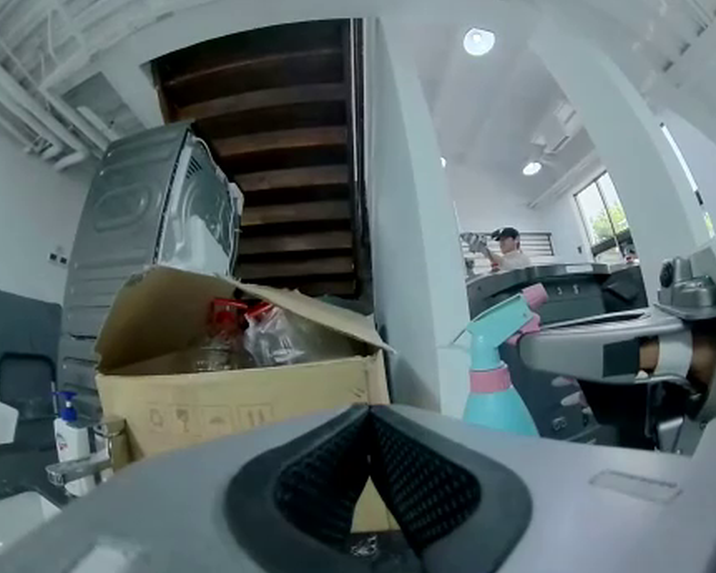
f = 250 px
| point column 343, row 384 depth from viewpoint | 30.4 centimeters. |
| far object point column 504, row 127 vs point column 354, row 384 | Point column 504, row 127. |
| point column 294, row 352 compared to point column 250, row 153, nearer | Point column 294, row 352. |
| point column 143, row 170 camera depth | 72.0 centimeters. |
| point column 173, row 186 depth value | 72.9 centimeters. |
